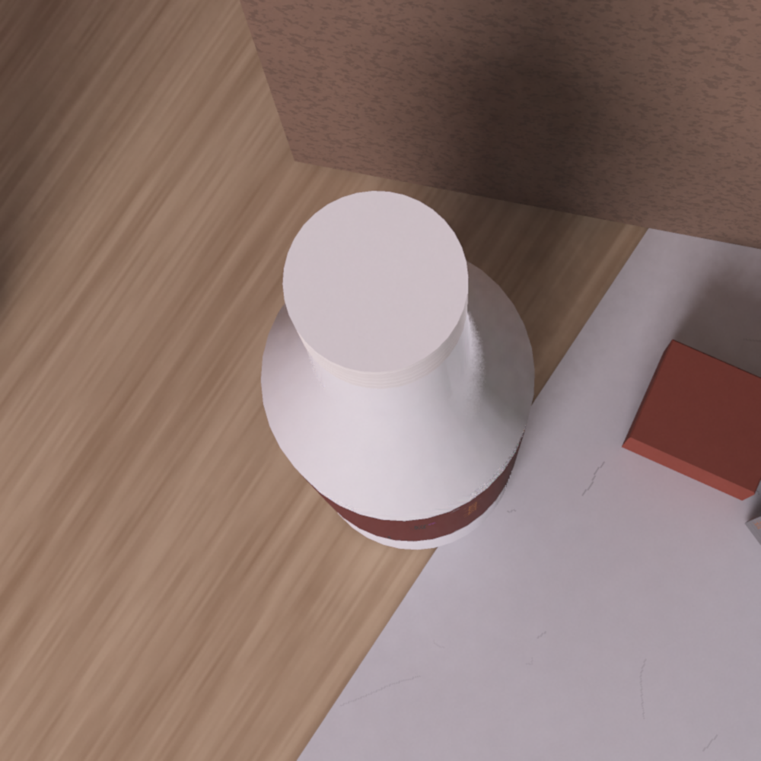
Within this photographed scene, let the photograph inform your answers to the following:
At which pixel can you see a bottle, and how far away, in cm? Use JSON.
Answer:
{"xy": [396, 372], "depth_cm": 25.8}

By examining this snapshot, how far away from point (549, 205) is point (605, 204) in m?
0.021

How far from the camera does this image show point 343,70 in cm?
41.0

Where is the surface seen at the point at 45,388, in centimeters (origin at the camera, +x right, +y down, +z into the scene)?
(-10.4, 0.2, 49.6)

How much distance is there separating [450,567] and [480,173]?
118 mm

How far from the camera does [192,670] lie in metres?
0.480

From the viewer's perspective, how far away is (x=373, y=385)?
269mm

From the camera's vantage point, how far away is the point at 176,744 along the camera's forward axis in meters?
0.476

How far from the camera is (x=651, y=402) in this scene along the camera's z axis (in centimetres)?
46.3

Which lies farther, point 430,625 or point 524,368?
point 430,625

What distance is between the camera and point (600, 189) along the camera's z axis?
0.465 m

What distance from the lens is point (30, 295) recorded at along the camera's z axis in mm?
501

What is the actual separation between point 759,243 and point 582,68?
0.441 feet

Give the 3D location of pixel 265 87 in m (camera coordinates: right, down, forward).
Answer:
(-0.036, -0.093, 0.508)

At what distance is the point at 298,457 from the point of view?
1.123 feet

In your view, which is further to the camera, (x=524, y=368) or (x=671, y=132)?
(x=671, y=132)

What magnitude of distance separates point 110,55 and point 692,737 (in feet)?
0.912
